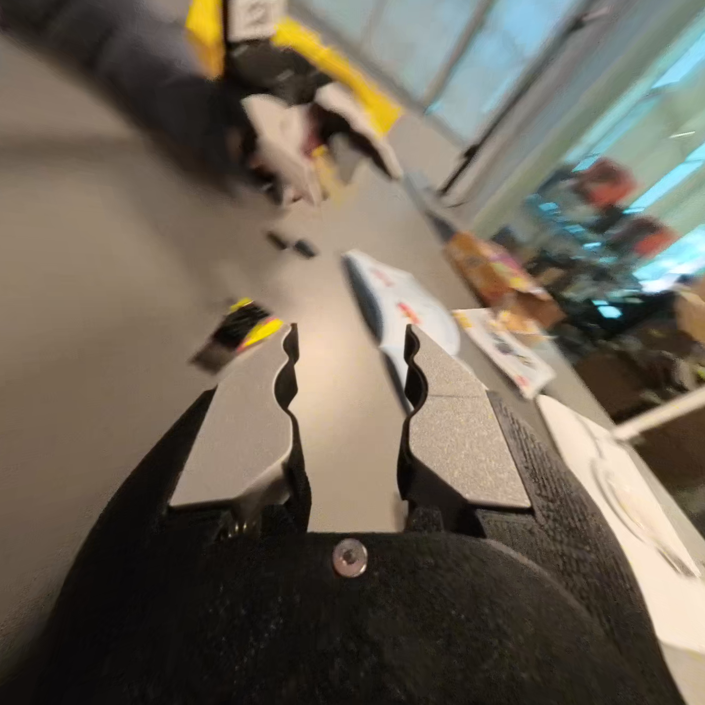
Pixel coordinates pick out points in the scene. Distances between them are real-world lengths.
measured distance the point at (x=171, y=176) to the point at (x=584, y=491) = 341 mm
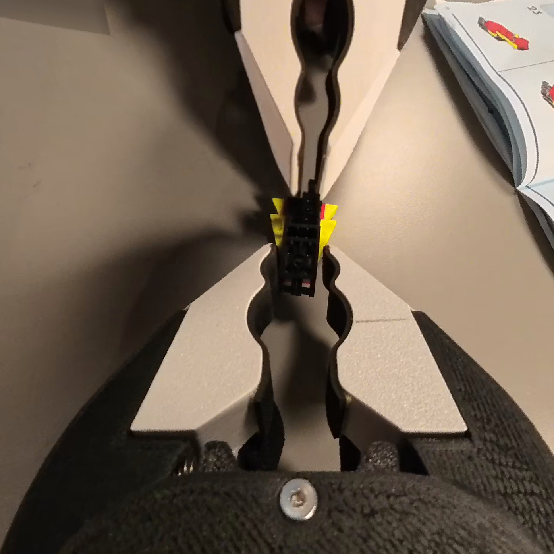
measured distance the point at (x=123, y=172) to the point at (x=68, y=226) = 37 mm
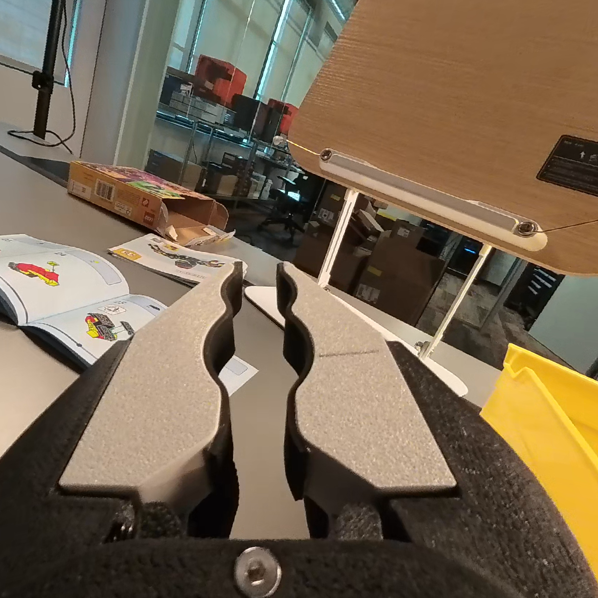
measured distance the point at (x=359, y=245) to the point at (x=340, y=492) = 3004 mm
